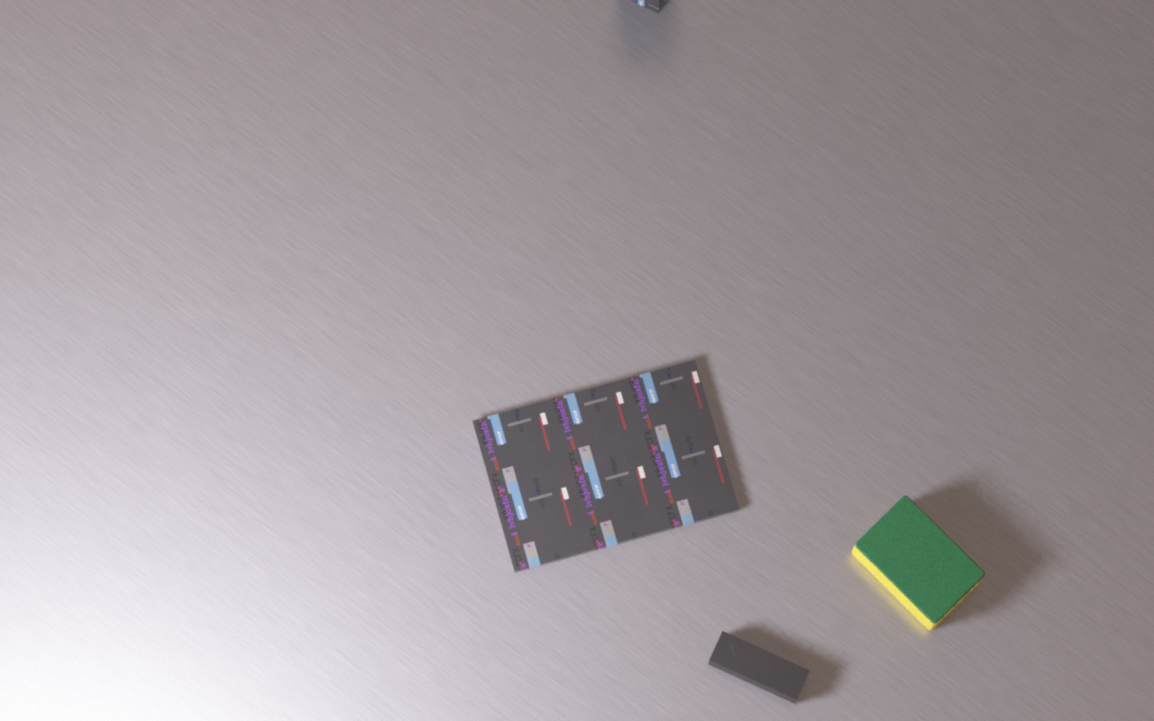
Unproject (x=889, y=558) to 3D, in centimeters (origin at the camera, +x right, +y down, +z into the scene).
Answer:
(26.0, 16.5, 267.7)

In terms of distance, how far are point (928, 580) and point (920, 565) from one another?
14 millimetres

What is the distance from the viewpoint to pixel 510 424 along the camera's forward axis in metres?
2.738

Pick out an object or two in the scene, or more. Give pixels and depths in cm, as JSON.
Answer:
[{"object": "sponge", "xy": [918, 562], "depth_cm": 267.6}]

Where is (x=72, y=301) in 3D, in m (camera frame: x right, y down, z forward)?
(-0.435, -0.051, 2.776)

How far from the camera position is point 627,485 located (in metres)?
2.725

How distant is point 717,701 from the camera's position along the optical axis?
8.825 feet

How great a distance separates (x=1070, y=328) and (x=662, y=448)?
1.206ft

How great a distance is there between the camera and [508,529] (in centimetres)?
271.7

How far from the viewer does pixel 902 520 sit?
268.5cm

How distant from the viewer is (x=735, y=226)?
9.148 feet

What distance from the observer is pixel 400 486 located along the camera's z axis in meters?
2.736

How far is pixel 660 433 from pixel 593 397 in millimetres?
65

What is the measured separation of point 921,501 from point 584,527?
287 mm

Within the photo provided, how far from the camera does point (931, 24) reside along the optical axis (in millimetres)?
2831
